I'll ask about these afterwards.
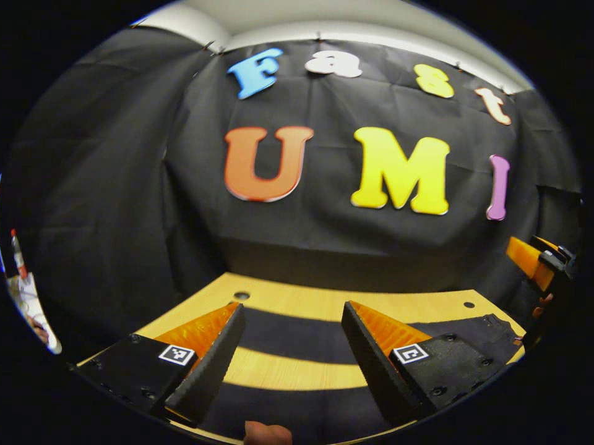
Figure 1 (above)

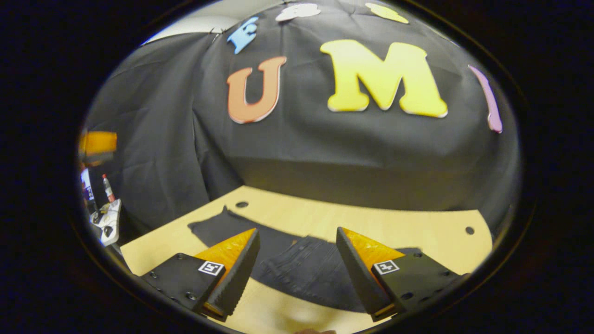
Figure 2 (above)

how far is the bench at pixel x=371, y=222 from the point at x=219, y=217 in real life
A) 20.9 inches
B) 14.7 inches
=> A
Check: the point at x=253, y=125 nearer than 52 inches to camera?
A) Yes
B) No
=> A
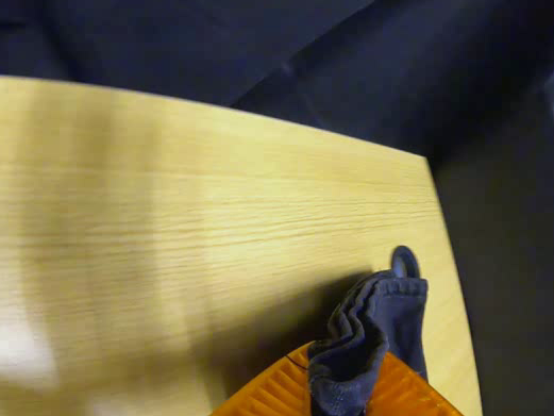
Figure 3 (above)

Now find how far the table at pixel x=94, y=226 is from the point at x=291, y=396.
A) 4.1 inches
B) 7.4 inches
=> A
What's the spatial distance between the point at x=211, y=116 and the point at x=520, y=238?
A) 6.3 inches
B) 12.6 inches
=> B
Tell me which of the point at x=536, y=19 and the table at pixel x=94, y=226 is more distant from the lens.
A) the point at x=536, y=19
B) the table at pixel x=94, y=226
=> A
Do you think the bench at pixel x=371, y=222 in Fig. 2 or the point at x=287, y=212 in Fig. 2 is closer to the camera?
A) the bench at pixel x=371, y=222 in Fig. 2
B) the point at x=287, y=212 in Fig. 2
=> A
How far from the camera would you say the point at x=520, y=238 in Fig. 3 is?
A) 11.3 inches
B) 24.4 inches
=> A
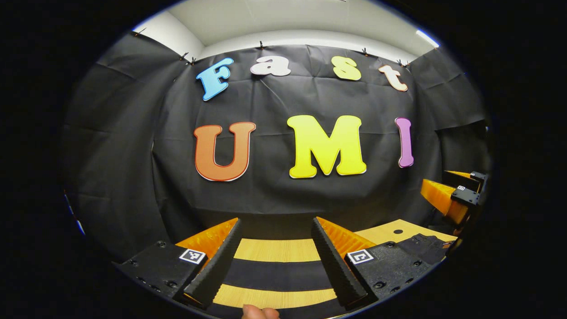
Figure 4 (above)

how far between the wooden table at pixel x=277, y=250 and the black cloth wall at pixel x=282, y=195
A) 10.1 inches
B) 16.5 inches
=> A
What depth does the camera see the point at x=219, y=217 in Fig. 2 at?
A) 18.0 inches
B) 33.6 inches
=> A
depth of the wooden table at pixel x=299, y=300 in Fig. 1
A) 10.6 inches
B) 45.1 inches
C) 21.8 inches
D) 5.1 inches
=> C
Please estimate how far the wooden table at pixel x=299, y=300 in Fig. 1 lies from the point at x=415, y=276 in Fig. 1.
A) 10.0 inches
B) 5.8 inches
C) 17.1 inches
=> C
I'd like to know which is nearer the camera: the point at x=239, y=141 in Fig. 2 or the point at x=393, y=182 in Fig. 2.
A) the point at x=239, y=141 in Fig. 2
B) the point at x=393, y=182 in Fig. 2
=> B
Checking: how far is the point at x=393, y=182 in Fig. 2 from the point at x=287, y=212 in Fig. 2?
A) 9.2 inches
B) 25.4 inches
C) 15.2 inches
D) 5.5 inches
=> C
